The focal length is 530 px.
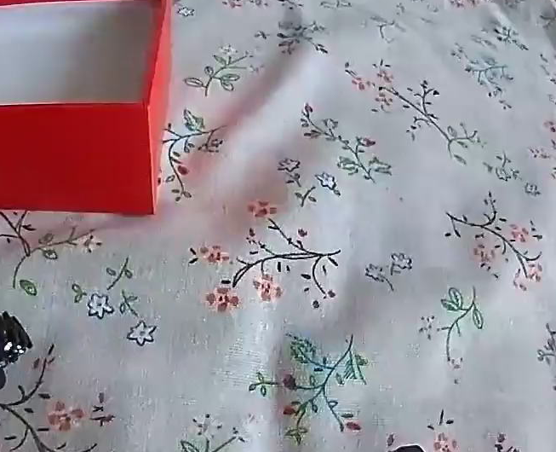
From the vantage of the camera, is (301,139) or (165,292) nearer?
(165,292)

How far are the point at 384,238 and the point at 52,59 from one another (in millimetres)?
157

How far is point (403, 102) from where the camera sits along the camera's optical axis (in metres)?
0.281

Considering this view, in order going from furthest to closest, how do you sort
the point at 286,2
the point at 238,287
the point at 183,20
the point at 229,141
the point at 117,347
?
1. the point at 286,2
2. the point at 183,20
3. the point at 229,141
4. the point at 238,287
5. the point at 117,347

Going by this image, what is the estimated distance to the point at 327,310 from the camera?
19.8cm

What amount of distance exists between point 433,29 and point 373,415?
0.889 ft

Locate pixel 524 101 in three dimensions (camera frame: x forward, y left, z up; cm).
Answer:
(31.1, -16.3, 8.4)

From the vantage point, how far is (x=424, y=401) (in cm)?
18.5

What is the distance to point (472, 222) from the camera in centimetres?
24.0

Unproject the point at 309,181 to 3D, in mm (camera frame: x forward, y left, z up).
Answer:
(226, -14, 19)

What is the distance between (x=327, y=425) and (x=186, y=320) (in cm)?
6.2

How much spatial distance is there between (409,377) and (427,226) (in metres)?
0.073

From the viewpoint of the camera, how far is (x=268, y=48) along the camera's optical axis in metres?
0.282

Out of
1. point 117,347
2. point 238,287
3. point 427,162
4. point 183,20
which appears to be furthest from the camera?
point 183,20

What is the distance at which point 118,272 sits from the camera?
18.1 cm

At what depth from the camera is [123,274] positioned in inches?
7.14

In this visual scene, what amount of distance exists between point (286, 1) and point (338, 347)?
0.226 metres

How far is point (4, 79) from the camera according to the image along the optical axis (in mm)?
187

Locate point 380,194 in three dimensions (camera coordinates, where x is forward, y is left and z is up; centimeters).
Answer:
(23.6, -4.6, 1.5)

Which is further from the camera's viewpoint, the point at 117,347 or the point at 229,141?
the point at 229,141

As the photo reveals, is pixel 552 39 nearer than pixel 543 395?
No

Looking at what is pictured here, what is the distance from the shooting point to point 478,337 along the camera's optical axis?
0.204 meters

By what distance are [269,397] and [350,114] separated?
0.499 ft
